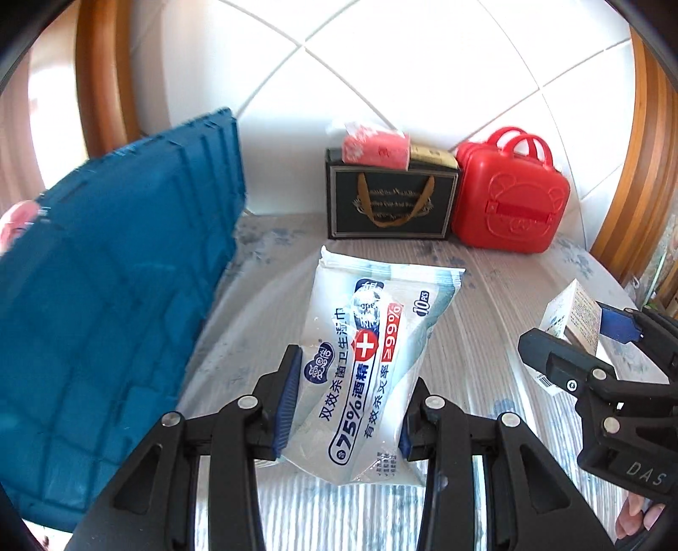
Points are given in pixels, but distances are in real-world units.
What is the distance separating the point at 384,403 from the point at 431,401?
0.055ft

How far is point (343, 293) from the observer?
0.380ft

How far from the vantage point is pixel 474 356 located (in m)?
0.36

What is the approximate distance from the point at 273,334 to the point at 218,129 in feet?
1.09

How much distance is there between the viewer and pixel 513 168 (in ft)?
1.31

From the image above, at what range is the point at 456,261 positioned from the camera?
1.726 ft

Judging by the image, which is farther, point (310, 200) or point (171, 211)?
point (310, 200)

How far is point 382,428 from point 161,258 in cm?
24.9

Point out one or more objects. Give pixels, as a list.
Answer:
- tall blue plastic crate [105,288]

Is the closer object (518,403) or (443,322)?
(518,403)

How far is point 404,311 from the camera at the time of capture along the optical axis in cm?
9.8

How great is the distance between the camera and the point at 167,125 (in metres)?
0.47

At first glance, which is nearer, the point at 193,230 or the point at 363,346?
the point at 363,346

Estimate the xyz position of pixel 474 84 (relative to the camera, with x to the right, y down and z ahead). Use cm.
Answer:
(32.3, -47.9, 40.9)

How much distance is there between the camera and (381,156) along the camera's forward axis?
0.41 meters

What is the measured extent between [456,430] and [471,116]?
678 millimetres

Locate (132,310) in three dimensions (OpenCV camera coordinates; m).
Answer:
(-0.180, 0.020, 0.175)

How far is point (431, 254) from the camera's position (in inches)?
21.38
